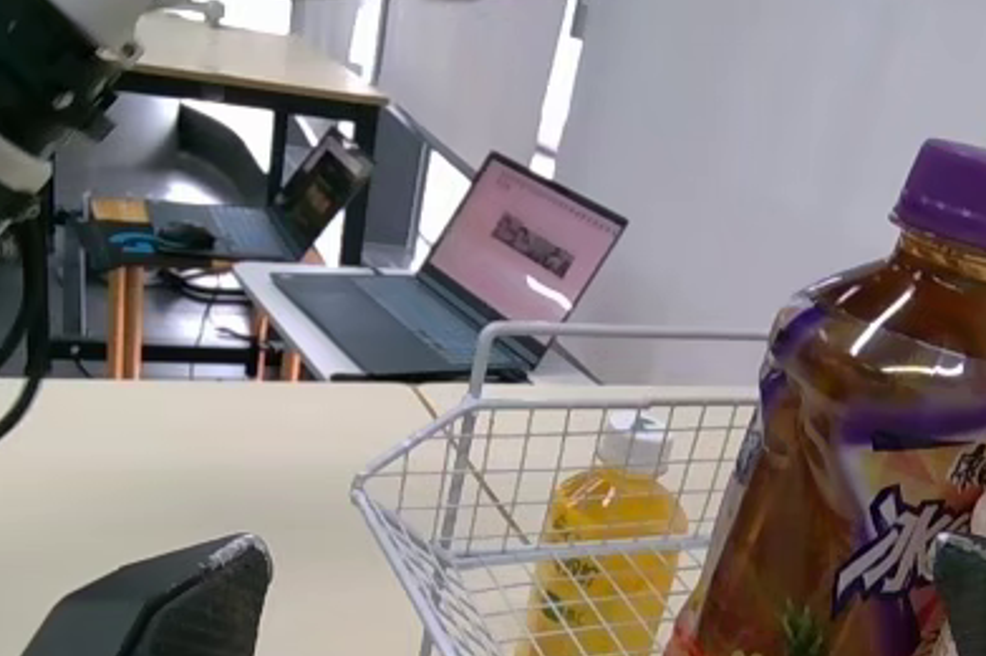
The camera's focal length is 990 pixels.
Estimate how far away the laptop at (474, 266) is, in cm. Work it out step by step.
Actual size ≈ 34.4 cm
Edges: (339, 341), (591, 202)
Size in pixels = √((591 − 339)² + (341 − 202)²) = 288 px
Depth = focal length × actual size / size in pixels = 990 × 34.4 / 288 = 118.2 cm
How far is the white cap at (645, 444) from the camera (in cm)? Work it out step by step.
Actual size ≈ 2.8 cm
Edges: (604, 432), (669, 452)
Size in pixels = √((669 − 604)² + (452 − 432)²) = 68 px
Depth = focal length × actual size / size in pixels = 990 × 2.8 / 68 = 40.8 cm
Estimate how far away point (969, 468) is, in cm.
19.4
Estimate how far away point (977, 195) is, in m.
0.188
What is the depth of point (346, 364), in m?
1.082
